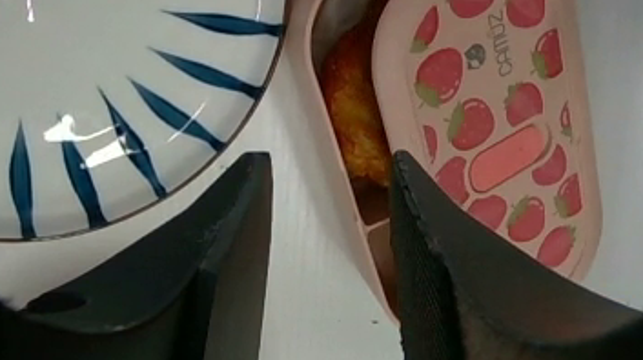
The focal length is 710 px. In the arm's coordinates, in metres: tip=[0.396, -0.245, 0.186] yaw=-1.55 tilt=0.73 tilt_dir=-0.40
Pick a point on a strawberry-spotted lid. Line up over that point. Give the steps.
Strawberry-spotted lid: pixel (479, 77)
Where the gripper would land: (198, 46)
Error right in the picture ≈ 0.108 m
Error up in the picture ≈ -0.012 m
Picture right, in the arm's axes = (cos(yaw), sin(yaw)) = (cos(-1.55), sin(-1.55)) = (0.021, -1.000)
Picture up, in the arm's axes = (-sin(yaw), cos(yaw)) = (1.000, 0.021)
Move = error right · picture right + error up · picture up = 0.108 · (0.021, -1.000) + (-0.012) · (1.000, 0.021) = (-0.010, -0.108) m
Goal = tip + move = (0.396, -0.245) + (-0.010, -0.108) = (0.386, -0.353) m
Distance to move = √((-0.010)² + (-0.108)²) = 0.108 m
Already lined up (within 0.02 m)? 0.108 ≥ 0.02, so no
